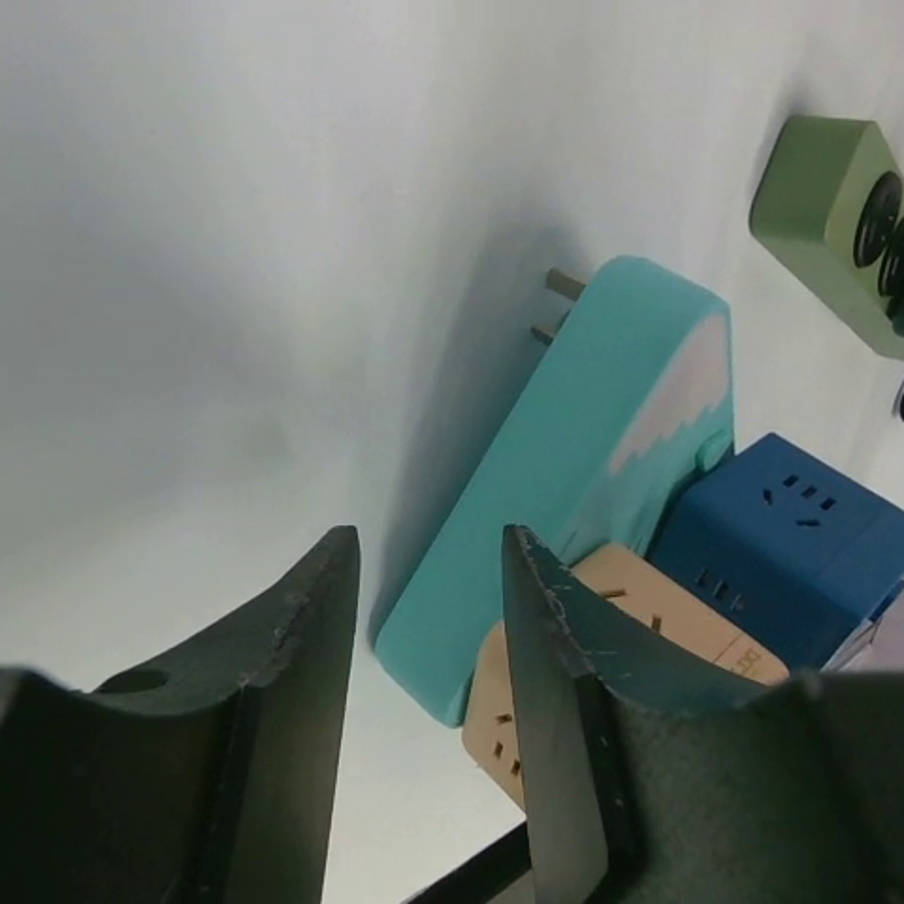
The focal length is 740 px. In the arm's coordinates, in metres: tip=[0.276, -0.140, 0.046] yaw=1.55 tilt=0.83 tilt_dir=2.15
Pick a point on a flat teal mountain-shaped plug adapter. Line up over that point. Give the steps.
Flat teal mountain-shaped plug adapter: pixel (579, 469)
Going straight down, the gripper lands at: (316, 474)
Error right in the picture ≈ 0.053 m
Error up in the picture ≈ -0.003 m
Picture right, in the arm's axes = (cos(yaw), sin(yaw)) = (cos(1.55), sin(1.55)) = (0.021, 1.000)
Picture up, in the arm's axes = (-sin(yaw), cos(yaw)) = (-1.000, 0.021)
Move = error right * picture right + error up * picture up = 0.053 * (0.021, 1.000) + (-0.003) * (-1.000, 0.021) = (0.004, 0.053) m
Goal = tip + move = (0.276, -0.140) + (0.004, 0.053) = (0.280, -0.087) m
Length of the move = sqrt(0.004^2 + 0.053^2) = 0.053 m
Lined up already (within 0.02 m)? 0.053 >= 0.02, so no
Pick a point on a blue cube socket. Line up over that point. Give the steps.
Blue cube socket: pixel (795, 537)
Going straight down, the gripper lands at: (316, 474)
Error right in the picture ≈ 0.117 m
Error up in the picture ≈ -0.036 m
Picture right, in the arm's axes = (cos(yaw), sin(yaw)) = (cos(1.55), sin(1.55)) = (0.021, 1.000)
Picture up, in the arm's axes = (-sin(yaw), cos(yaw)) = (-1.000, 0.021)
Move = error right * picture right + error up * picture up = 0.117 * (0.021, 1.000) + (-0.036) * (-1.000, 0.021) = (0.038, 0.116) m
Goal = tip + move = (0.276, -0.140) + (0.038, 0.116) = (0.314, -0.024) m
Length of the move = sqrt(0.038^2 + 0.116^2) = 0.122 m
Lined up already (within 0.02 m)? 0.122 >= 0.02, so no
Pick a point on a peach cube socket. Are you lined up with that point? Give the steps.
Peach cube socket: pixel (690, 616)
Going straight down, the gripper lands at: (316, 474)
Error right in the picture ≈ 0.065 m
Error up in the picture ≈ -0.039 m
Picture right, in the arm's axes = (cos(yaw), sin(yaw)) = (cos(1.55), sin(1.55)) = (0.021, 1.000)
Picture up, in the arm's axes = (-sin(yaw), cos(yaw)) = (-1.000, 0.021)
Move = error right * picture right + error up * picture up = 0.065 * (0.021, 1.000) + (-0.039) * (-1.000, 0.021) = (0.040, 0.064) m
Goal = tip + move = (0.276, -0.140) + (0.040, 0.064) = (0.316, -0.076) m
Length of the move = sqrt(0.040^2 + 0.064^2) = 0.075 m
Lined up (within 0.02 m)? 0.075 >= 0.02, so no
